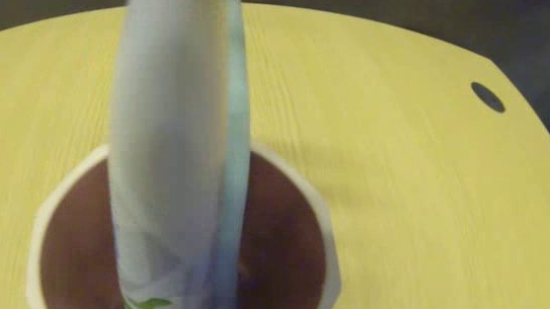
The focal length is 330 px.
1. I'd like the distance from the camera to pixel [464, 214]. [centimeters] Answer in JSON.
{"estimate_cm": 21.3}
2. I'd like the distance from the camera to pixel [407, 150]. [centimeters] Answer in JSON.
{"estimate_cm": 23.5}
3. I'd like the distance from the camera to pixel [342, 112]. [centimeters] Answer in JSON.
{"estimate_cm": 24.4}
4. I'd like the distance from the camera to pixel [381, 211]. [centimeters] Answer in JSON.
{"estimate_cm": 19.6}
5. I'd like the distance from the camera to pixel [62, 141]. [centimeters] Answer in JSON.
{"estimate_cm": 18.0}
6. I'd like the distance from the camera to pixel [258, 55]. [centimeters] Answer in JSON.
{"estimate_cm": 27.2}
